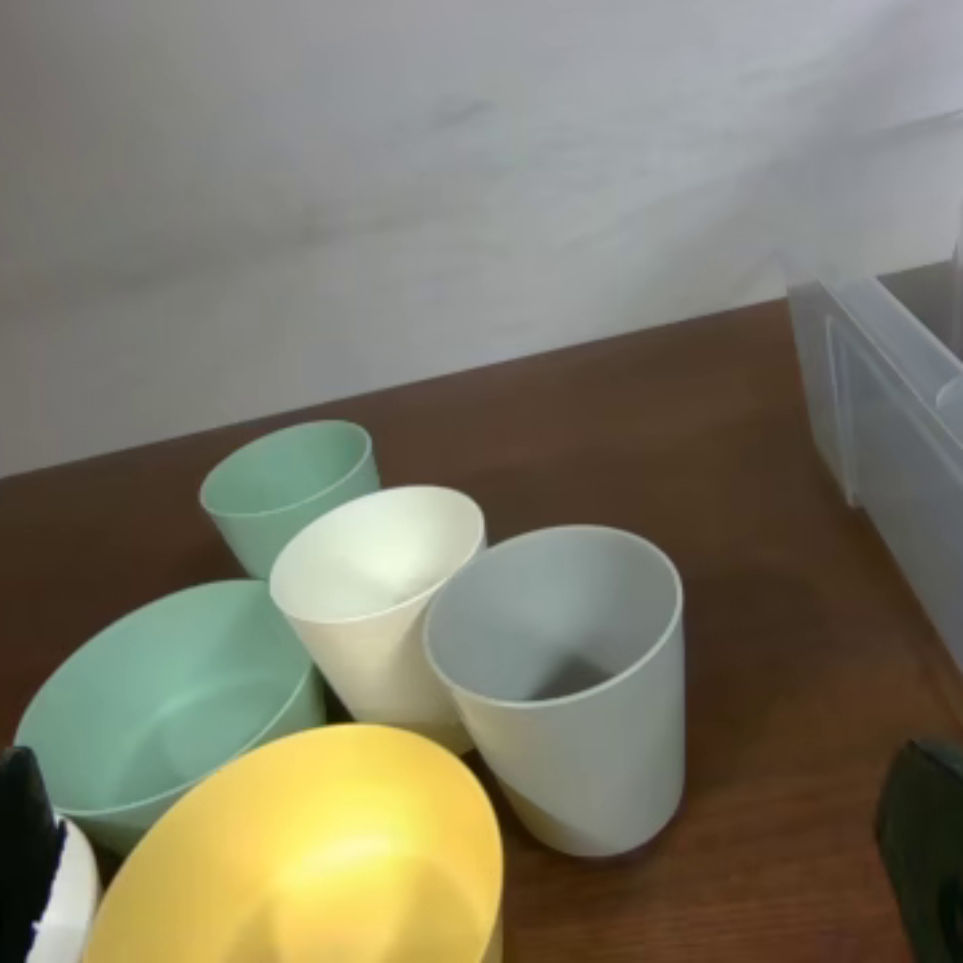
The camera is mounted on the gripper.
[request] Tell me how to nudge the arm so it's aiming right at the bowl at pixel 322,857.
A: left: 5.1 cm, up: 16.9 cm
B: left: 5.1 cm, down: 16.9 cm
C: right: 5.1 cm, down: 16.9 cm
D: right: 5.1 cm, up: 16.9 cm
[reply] B
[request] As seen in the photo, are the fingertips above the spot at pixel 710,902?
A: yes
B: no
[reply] A
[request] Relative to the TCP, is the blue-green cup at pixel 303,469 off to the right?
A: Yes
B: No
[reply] B
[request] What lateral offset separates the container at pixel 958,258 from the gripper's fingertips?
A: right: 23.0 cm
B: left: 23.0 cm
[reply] A
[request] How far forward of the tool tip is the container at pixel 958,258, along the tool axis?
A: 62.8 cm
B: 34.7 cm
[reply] B
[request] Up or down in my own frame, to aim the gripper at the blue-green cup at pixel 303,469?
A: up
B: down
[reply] B
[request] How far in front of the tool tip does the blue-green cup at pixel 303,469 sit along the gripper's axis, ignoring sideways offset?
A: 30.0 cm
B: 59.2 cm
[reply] A
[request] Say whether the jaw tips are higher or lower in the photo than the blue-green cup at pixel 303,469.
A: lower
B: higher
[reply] A
